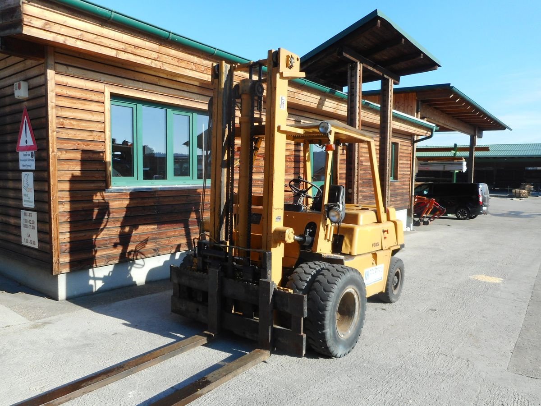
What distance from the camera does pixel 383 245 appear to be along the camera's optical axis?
233 inches

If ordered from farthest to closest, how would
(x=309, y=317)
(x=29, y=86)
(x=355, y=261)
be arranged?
(x=29, y=86) > (x=355, y=261) > (x=309, y=317)

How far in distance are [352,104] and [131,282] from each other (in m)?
6.60

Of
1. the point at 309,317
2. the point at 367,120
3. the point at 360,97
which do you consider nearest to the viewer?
the point at 309,317

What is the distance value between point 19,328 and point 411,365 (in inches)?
179

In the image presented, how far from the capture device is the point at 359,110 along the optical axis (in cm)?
1033

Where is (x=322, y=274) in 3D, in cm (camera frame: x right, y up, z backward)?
(55, -75, -447)

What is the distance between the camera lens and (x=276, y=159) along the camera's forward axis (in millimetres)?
4480

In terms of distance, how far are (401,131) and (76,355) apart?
1384 centimetres

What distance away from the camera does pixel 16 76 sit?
21.9 ft

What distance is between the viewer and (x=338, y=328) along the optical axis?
4.67 metres

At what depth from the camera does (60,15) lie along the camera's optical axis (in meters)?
5.49

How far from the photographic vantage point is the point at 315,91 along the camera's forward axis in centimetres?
1011

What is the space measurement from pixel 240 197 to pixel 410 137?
536 inches

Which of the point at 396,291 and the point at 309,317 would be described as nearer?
the point at 309,317

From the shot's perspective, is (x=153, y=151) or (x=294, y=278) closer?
(x=294, y=278)

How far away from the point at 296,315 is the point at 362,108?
9.23 meters

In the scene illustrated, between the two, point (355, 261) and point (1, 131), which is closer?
point (355, 261)

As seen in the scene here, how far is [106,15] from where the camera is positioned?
589 centimetres

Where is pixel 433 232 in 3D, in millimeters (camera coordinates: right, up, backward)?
(5907, -1073, -15289)

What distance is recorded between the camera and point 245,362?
4.01m

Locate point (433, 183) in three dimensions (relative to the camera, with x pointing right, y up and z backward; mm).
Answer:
(8289, 1000, -21453)

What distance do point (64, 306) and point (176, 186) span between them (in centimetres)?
268
